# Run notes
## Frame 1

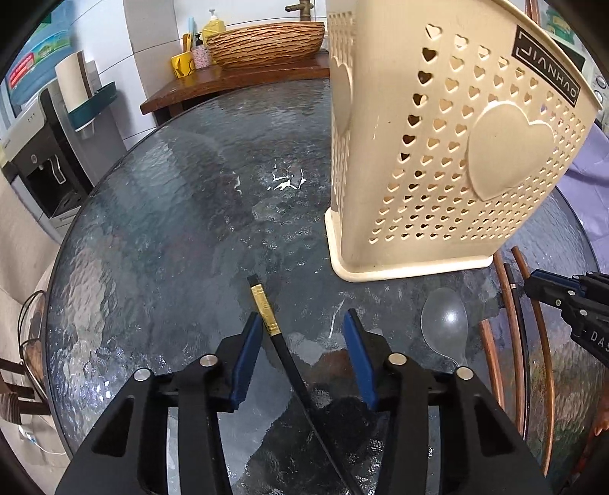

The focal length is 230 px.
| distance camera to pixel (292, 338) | 12.4 centimeters |
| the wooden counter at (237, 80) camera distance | 48.2 centimeters |
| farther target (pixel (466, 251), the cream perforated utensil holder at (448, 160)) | pixel (466, 251) |
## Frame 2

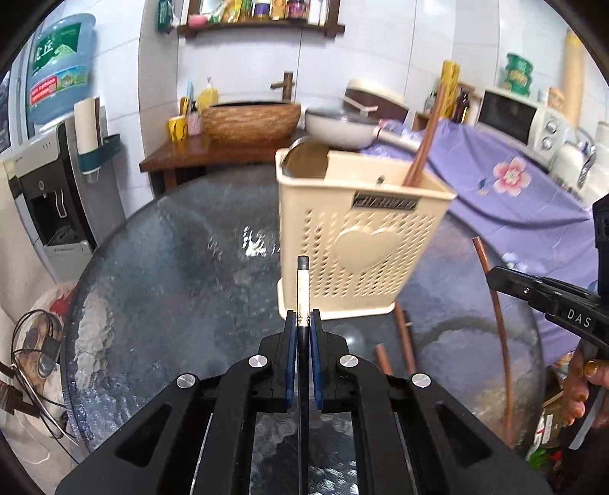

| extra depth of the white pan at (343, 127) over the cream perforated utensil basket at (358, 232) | 51.6 centimeters |
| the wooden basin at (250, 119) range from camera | 64.0 centimeters |
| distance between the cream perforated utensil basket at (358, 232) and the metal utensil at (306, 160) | 7.1 centimeters |
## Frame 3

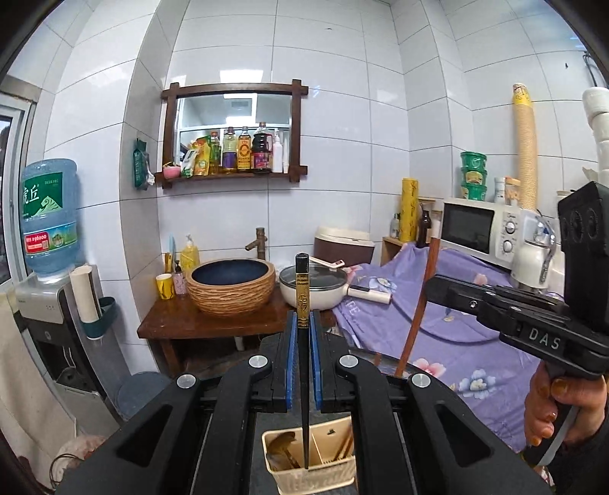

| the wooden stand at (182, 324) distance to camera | 78.1 centimeters |
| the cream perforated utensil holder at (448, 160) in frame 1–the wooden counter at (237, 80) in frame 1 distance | 65.1 centimeters |
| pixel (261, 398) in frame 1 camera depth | 10.5 centimeters |
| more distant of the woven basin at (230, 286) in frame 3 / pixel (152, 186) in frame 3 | pixel (152, 186) in frame 3 |
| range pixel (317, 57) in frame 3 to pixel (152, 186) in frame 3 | 116.8 centimeters |
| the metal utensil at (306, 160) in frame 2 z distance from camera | 17.7 centimeters |
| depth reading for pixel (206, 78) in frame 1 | 50.3 centimeters |
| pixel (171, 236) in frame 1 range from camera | 16.8 centimeters |
